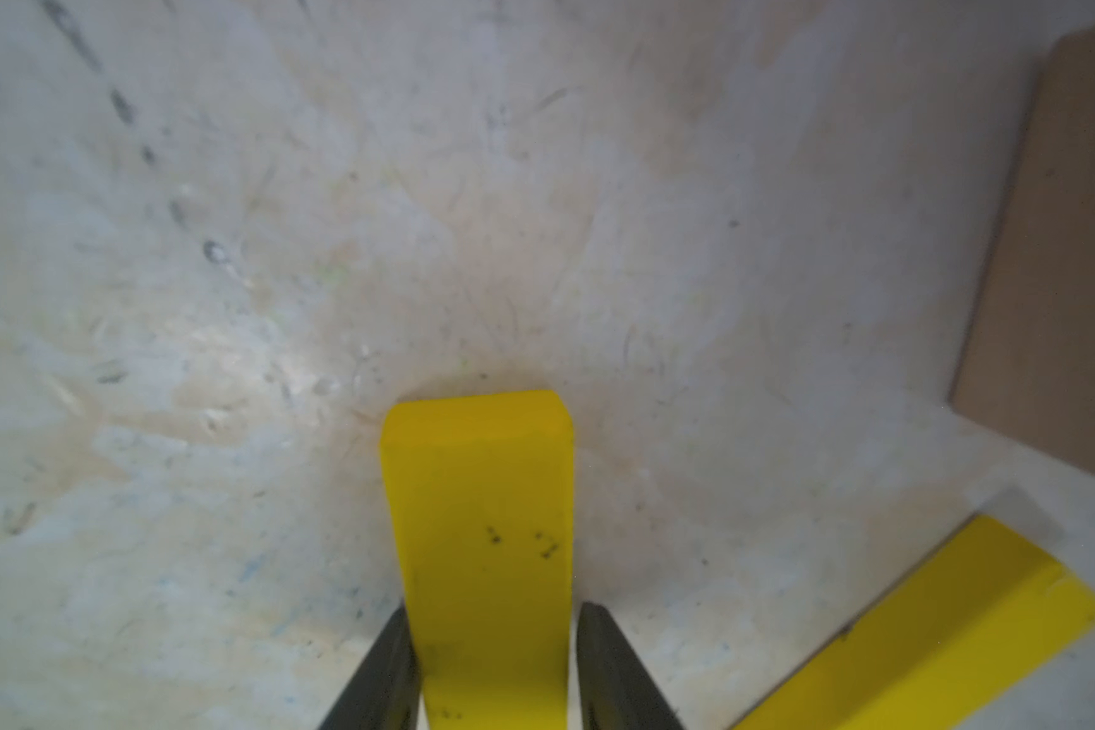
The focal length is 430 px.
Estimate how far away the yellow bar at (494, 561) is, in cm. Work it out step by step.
Physical size ≈ 2.9 cm
Edge pixels: (400, 563), (571, 560)
Size in pixels = √((571 - 400)² + (563 - 560)²) = 171 px
Distance from the camera = focal length × physical size / size in pixels = 430 × 2.9 / 171 = 7.3 cm
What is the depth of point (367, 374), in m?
0.070
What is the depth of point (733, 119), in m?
0.061
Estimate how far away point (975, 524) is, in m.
0.097
